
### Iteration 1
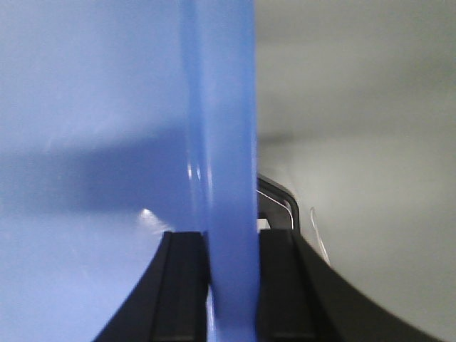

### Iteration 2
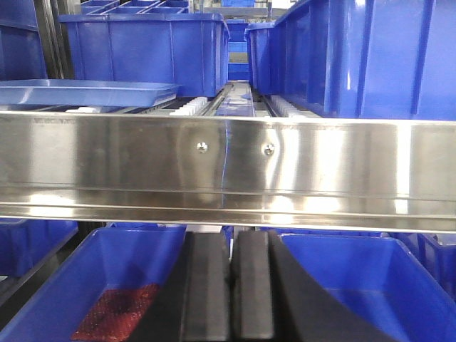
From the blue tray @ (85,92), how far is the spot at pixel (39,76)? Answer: 23.6 in
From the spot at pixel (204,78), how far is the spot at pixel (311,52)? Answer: 12.5 in
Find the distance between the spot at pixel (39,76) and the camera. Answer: 40.0 in
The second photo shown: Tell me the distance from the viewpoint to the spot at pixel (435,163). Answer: 11.8 in
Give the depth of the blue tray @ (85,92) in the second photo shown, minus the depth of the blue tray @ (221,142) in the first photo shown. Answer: 17.1 in
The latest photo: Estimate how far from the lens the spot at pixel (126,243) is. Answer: 35.8 in
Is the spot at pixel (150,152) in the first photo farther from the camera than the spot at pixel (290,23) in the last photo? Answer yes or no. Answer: no
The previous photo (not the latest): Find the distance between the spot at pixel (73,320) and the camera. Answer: 6.6 in
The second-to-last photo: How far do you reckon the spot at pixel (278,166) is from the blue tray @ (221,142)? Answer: 36.9 in
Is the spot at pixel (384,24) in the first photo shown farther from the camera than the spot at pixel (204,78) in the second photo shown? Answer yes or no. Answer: yes
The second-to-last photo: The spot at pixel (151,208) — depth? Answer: 5.7 in
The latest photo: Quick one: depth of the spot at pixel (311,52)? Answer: 20.2 in
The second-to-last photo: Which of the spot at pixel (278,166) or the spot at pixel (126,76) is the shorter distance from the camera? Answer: the spot at pixel (126,76)
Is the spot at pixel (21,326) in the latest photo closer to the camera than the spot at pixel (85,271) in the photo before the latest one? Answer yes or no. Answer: no
